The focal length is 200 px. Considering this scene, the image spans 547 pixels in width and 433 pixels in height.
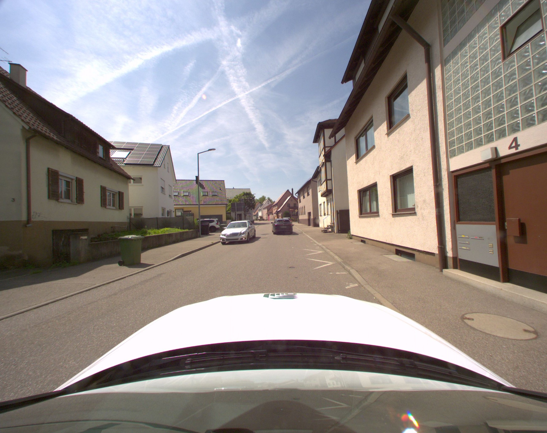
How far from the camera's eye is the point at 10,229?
7.59m

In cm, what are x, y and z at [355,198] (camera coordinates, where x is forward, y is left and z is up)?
(1104, -422, 89)

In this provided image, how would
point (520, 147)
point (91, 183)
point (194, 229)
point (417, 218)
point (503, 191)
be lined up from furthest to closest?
point (194, 229) → point (91, 183) → point (417, 218) → point (503, 191) → point (520, 147)

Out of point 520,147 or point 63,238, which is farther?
point 63,238

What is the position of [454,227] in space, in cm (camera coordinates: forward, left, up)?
(452, -391, -27)

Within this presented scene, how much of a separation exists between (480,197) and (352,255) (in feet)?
12.5

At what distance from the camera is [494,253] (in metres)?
3.64

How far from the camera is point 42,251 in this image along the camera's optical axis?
8.40 m

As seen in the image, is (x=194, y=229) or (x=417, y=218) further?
(x=194, y=229)

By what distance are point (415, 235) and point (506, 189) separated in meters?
2.62

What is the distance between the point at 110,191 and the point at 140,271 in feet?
33.8

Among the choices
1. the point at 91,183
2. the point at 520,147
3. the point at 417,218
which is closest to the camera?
the point at 520,147

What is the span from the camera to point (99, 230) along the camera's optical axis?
12414 millimetres

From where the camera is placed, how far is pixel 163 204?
21.3 m

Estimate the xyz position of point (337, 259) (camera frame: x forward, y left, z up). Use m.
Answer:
(6.79, -1.99, -1.46)

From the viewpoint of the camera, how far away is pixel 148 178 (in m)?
19.4

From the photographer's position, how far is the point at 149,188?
765 inches

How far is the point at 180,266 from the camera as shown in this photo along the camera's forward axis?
7.27m

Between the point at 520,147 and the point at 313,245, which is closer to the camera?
the point at 520,147

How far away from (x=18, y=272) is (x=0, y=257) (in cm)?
91

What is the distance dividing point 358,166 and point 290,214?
182 feet

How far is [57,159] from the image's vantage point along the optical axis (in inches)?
371

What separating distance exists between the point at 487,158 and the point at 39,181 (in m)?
14.3
